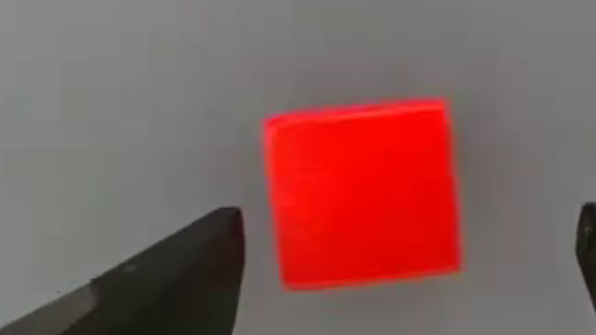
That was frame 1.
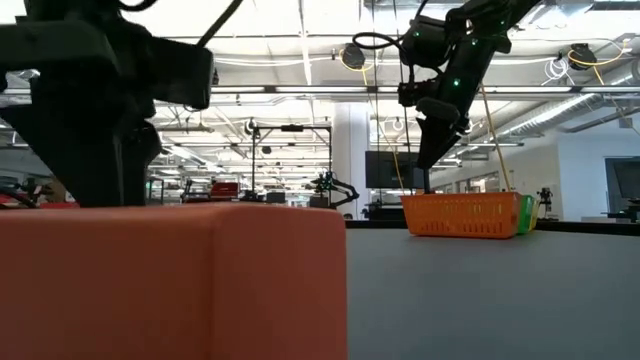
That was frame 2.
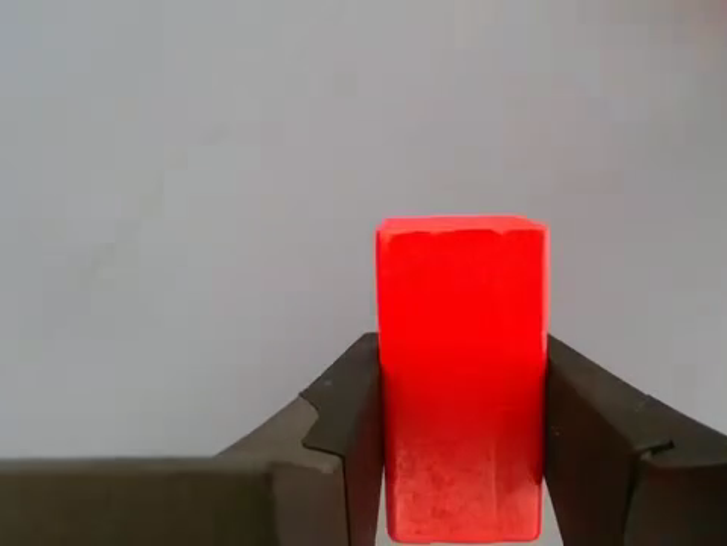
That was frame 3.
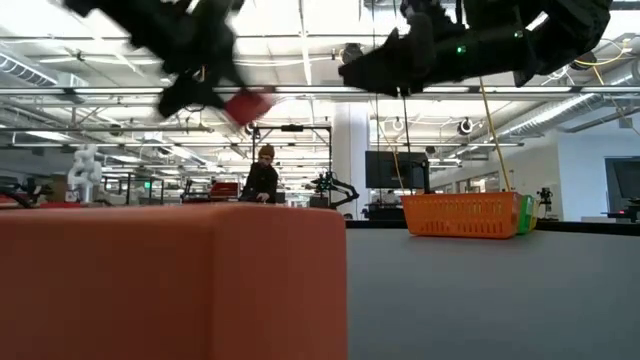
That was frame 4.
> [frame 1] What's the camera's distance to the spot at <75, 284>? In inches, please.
Approximately 5.1 in
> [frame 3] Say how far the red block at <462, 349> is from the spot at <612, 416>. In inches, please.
Approximately 1.1 in
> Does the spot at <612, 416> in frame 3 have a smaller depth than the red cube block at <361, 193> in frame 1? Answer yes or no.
Yes
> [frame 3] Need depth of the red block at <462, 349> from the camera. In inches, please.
Approximately 3.4 in
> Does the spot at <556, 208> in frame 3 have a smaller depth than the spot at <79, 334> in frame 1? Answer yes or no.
No
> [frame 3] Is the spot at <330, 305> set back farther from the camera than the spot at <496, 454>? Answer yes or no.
Yes
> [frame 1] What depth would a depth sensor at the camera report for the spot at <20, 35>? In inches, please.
Approximately 4.8 in
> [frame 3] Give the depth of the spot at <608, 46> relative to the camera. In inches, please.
Approximately 9.0 in
